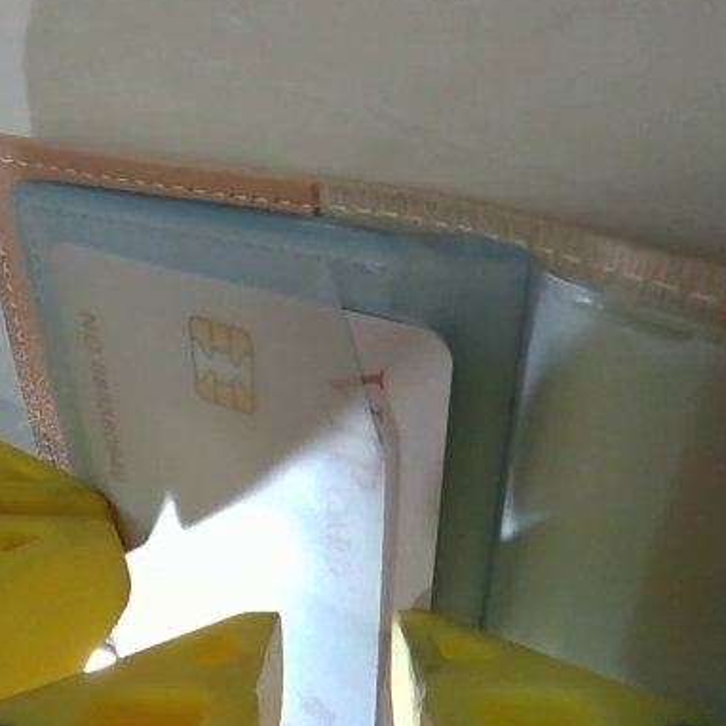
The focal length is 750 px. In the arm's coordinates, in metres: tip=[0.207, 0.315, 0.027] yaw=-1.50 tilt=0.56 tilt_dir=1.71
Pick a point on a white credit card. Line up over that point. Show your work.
White credit card: pixel (267, 428)
Spot straight below the gripper: (341, 646)
Error right in the image ~ -0.010 m
Error up in the image ~ 0.030 m
Image right, in the arm's axes = (cos(yaw), sin(yaw)) = (cos(-1.50), sin(-1.50)) = (0.071, -0.997)
Image up, in the arm's axes = (-sin(yaw), cos(yaw)) = (0.997, 0.071)
Move = error right * image right + error up * image up = -0.010 * (0.071, -0.997) + 0.030 * (0.997, 0.071) = (0.029, 0.012) m
New position = tip + move = (0.207, 0.315) + (0.029, 0.012) = (0.236, 0.327) m
Length of the move = sqrt(0.029**2 + 0.012**2) = 0.031 m
Already lined up (within 0.02 m)? 0.031 >= 0.02, so no
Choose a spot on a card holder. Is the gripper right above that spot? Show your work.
Card holder: pixel (694, 447)
Spot straight below the gripper: (341, 646)
Error right in the image ~ 0.033 m
Error up in the image ~ 0.036 m
Image right, in the arm's axes = (cos(yaw), sin(yaw)) = (cos(-1.50), sin(-1.50)) = (0.071, -0.997)
Image up, in the arm's axes = (-sin(yaw), cos(yaw)) = (0.997, 0.071)
Move = error right * image right + error up * image up = 0.033 * (0.071, -0.997) + 0.036 * (0.997, 0.071) = (0.038, -0.030) m
New position = tip + move = (0.207, 0.315) + (0.038, -0.030) = (0.245, 0.285) m
Length of the move = sqrt(0.038**2 + (-0.030)**2) = 0.048 m
Lined up (within 0.02 m)? 0.048 >= 0.02, so no
